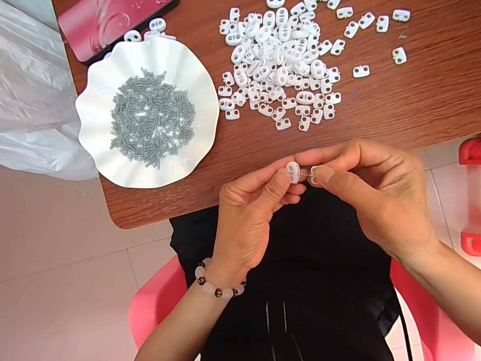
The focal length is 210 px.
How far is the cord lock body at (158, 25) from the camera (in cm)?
28.3
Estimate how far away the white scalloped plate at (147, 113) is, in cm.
27.4
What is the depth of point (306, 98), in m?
0.26
